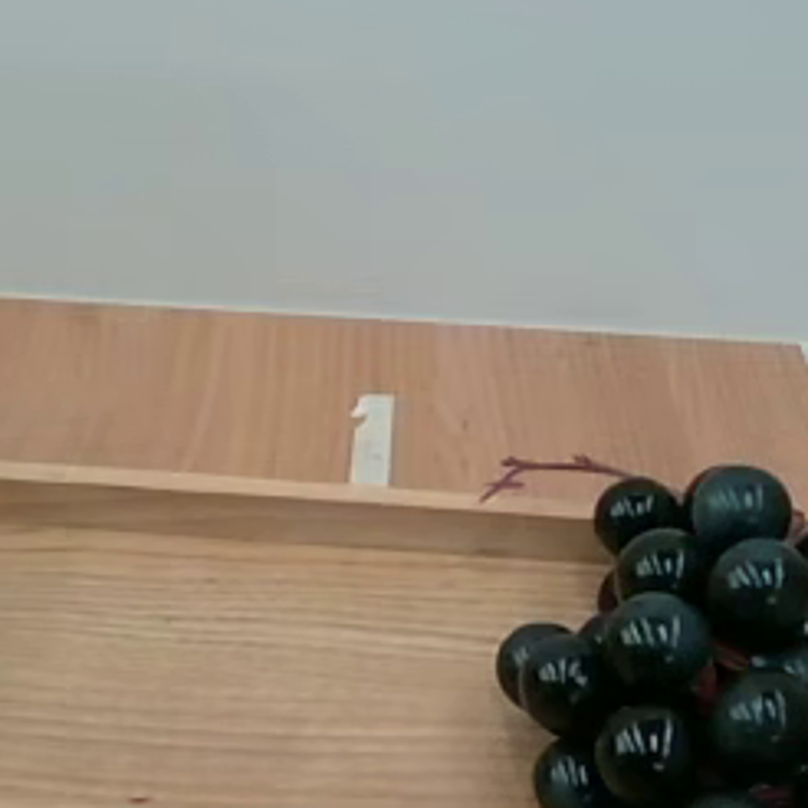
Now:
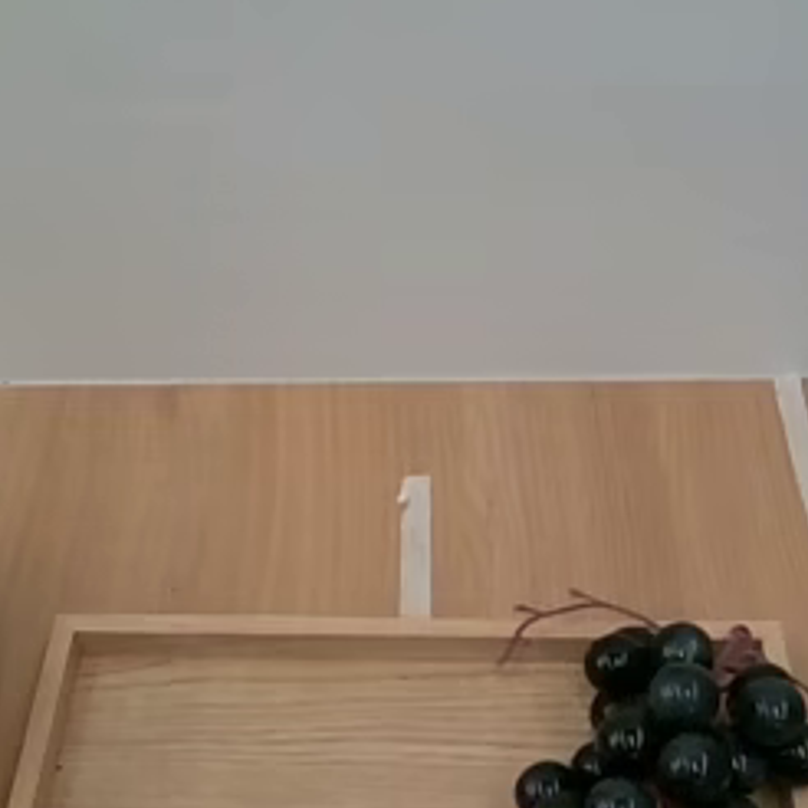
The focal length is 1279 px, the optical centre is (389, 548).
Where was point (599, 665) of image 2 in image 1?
[614, 514]
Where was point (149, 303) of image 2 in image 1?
[75, 185]
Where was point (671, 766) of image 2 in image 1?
[729, 581]
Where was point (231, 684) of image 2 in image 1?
[116, 557]
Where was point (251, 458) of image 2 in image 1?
[177, 367]
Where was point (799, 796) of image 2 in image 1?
out of view
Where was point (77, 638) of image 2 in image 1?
out of view
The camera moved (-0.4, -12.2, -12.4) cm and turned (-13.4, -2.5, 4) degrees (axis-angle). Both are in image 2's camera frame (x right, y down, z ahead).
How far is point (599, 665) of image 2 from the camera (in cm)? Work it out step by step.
In image 1: (614, 514)
Lens distortion: small
Without the rotation = (614, 514) rotated by (13.4, 2.5, -4) degrees = (668, 187)
Parallax in y = 187 - 665 = -478 px
Pixels from centre = 187 - 548 = -361 px
Depth = (focal length * move down - pixels from centre * move ahead) / parallax = (1279 * (-12.2) - (-361) * (-12.4)) / (-478) = (-15603.8 - 4476.4) / (-478) = -20080.2 / (-478) = 42.0 cm
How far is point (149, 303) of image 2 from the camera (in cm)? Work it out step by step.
In image 1: (75, 185)
Lens distortion: small
Without the rotation = (75, 185) rotated by (13.4, 2.5, -4) degrees = (68, -138)
Parallax in y = -138 - 303 = -441 px
Pixels from centre = -138 - 548 = -686 px
Depth = (focal length * move down - pixels from centre * move ahead) / parallax = (1279 * (-12.2) - (-686) * (-12.4)) / (-441) = (-15603.8 - 8506.4) / (-441) = -24110.2 / (-441) = 54.7 cm
